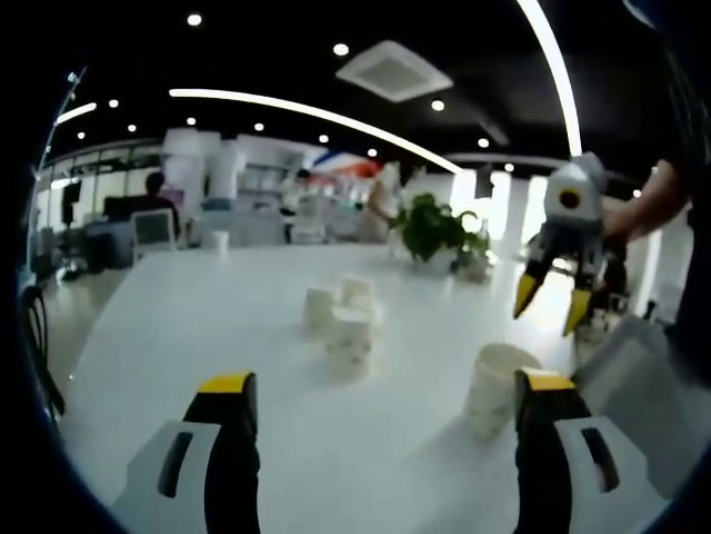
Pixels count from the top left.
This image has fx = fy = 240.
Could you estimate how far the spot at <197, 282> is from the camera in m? 0.488 m from the camera.
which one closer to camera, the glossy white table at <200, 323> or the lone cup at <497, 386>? I'd say the lone cup.
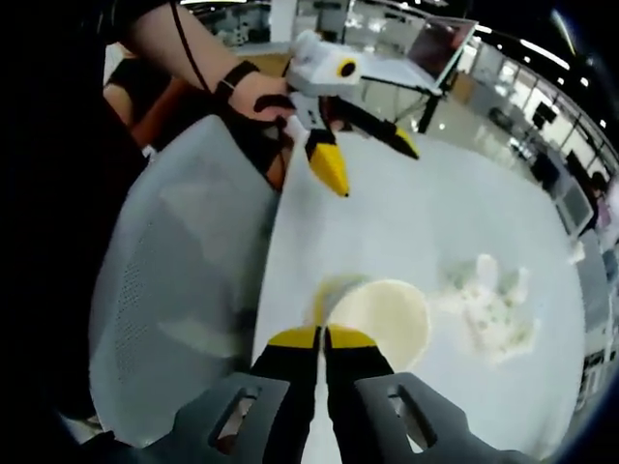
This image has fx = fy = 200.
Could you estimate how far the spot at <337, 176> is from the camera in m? 0.167 m from the camera.
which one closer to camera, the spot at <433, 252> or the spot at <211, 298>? I'd say the spot at <211, 298>.
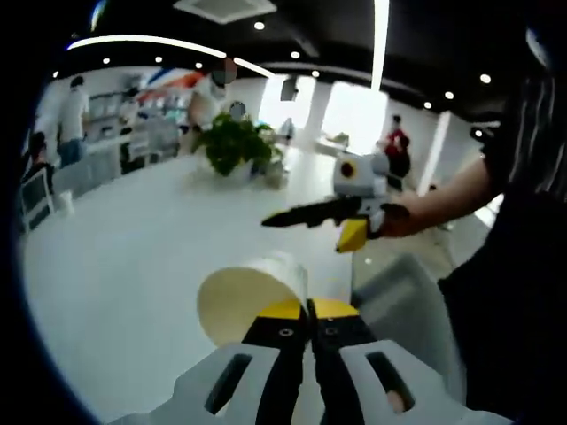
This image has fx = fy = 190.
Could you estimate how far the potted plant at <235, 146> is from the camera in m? 0.653 m from the camera.
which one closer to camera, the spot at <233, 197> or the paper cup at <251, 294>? I'd say the paper cup at <251, 294>.
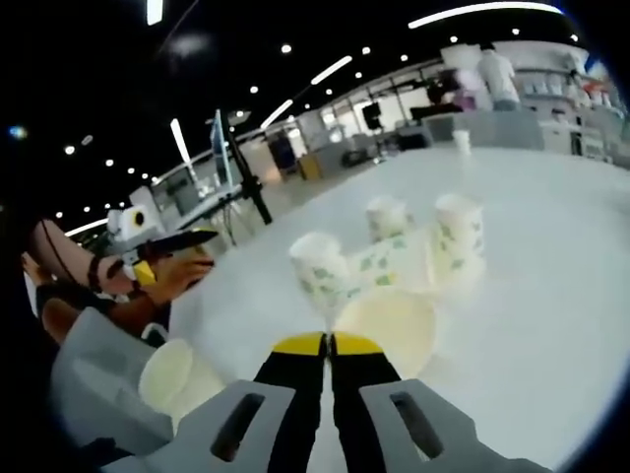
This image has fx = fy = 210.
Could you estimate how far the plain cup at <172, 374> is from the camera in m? 0.108 m from the camera.
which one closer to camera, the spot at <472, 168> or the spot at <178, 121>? I'd say the spot at <472, 168>.
